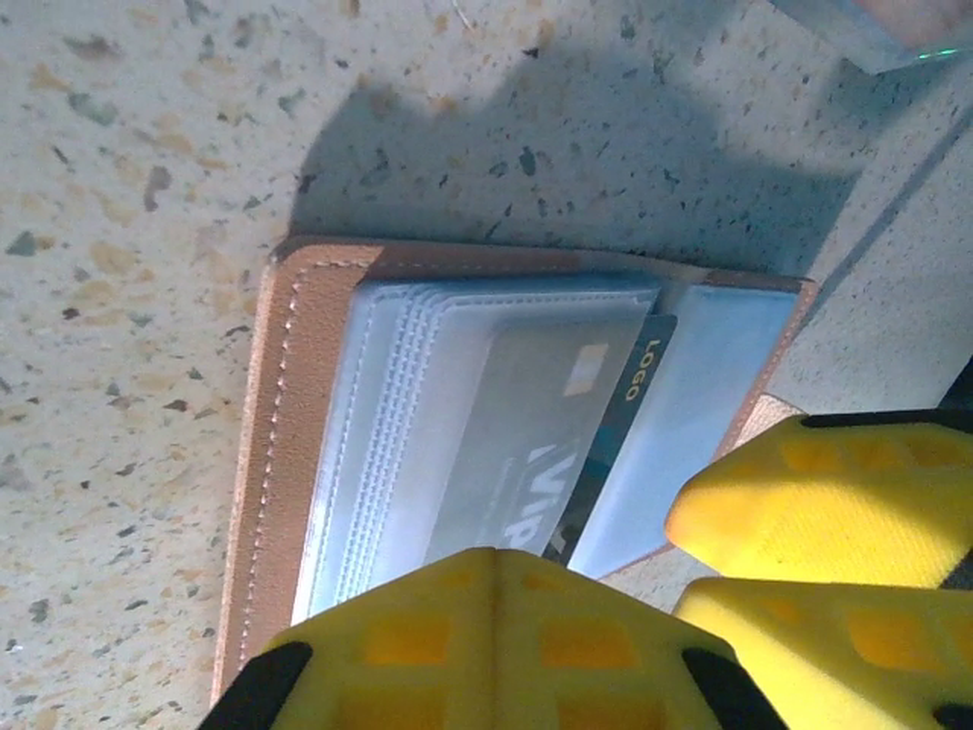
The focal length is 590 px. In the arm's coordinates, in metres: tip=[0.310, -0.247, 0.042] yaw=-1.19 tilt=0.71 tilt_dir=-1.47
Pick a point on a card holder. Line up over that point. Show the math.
Card holder: at (274, 457)
Where the gripper would land: (430, 510)
Gap right in the picture ≈ -0.020 m
Gap up in the picture ≈ 0.021 m
Picture right, in the arm's axes = (cos(yaw), sin(yaw)) = (cos(-1.19), sin(-1.19)) = (0.372, -0.928)
Picture up, in the arm's axes = (-sin(yaw), cos(yaw)) = (0.928, 0.372)
Move = gap right × picture right + gap up × picture up = -0.020 × (0.372, -0.928) + 0.021 × (0.928, 0.372) = (0.012, 0.026) m
Target = tip + move = (0.310, -0.247) + (0.012, 0.026) = (0.322, -0.221) m
Distance to move = √(0.012² + 0.026²) = 0.029 m
Lined up before the move (within 0.02 m)? 0.029 ≥ 0.02, so no
